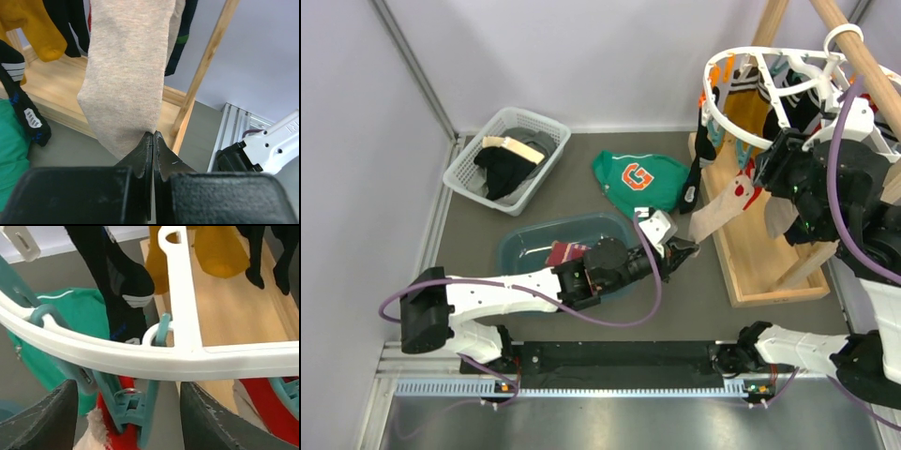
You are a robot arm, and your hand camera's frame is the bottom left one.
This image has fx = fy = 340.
- tool tip to the black sock seen at (x=101, y=260): 272 mm
